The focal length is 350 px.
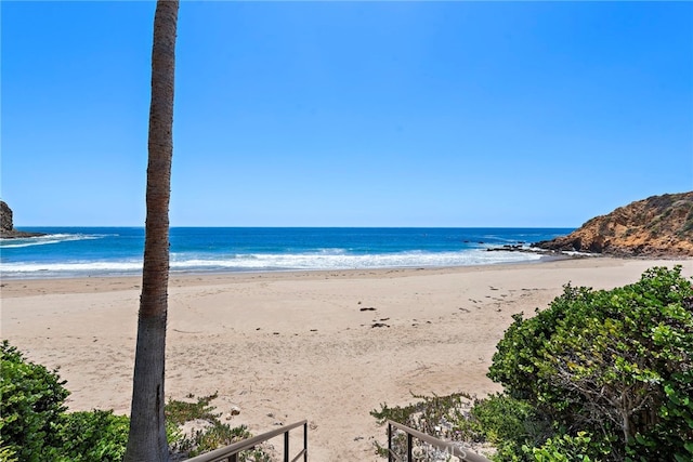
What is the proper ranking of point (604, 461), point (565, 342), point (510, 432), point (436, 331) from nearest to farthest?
point (604, 461) < point (565, 342) < point (510, 432) < point (436, 331)

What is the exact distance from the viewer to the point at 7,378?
276 cm

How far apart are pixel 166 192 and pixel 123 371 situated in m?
6.56

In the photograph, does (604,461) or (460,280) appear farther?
(460,280)

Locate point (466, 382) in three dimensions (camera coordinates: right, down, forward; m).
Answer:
(2.47, 3.14, 7.27)

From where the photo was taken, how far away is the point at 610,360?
111 inches

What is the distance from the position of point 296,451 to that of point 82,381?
517cm

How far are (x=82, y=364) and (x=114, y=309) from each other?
5884 millimetres

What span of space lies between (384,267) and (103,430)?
28.2m

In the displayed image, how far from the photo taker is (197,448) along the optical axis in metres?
4.55

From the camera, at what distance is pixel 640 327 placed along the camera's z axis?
106 inches

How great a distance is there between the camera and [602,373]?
2.71 m

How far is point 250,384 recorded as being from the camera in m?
7.32

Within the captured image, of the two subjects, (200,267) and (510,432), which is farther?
(200,267)

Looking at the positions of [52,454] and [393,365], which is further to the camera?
[393,365]

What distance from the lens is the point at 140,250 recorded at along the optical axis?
45969mm

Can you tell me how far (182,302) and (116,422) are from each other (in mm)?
11544

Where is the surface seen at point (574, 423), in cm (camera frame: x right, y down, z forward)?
(214, 181, 329)

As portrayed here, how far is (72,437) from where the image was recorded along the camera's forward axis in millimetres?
3352

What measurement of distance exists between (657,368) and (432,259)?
38.1 metres

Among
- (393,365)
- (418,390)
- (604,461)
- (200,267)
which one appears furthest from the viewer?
(200,267)

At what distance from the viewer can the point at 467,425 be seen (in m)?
5.11

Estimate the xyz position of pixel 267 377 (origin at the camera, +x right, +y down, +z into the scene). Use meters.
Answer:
(-1.72, 3.21, 7.72)
